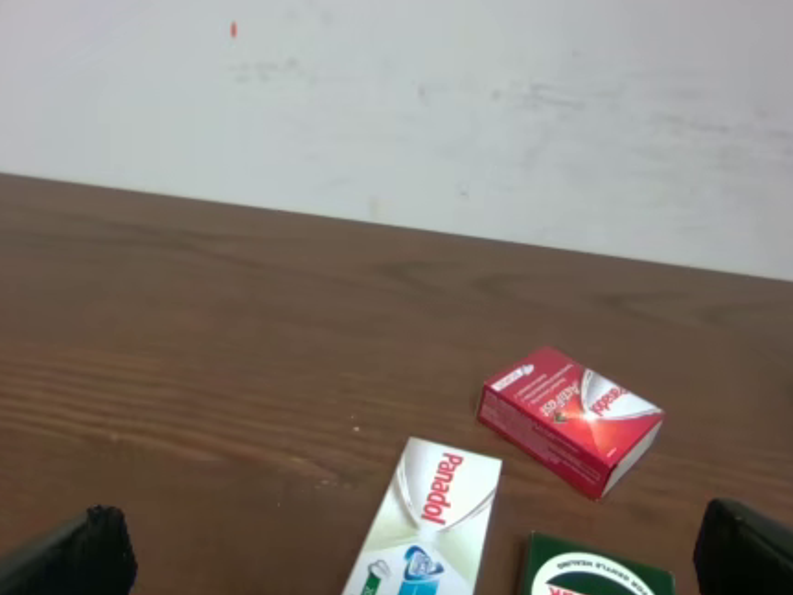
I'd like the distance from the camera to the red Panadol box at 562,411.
Around 34.3 cm.
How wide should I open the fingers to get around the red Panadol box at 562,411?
About 8.8 cm.
